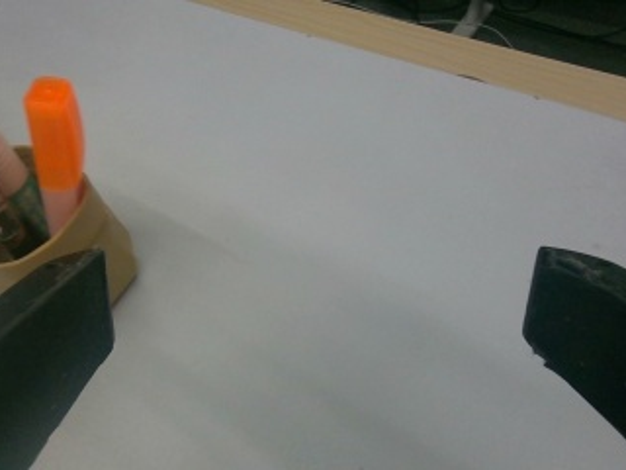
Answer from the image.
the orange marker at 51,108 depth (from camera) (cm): 15.7
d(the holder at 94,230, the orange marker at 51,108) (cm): 6.2
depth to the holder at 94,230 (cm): 19.9
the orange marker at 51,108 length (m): 0.058
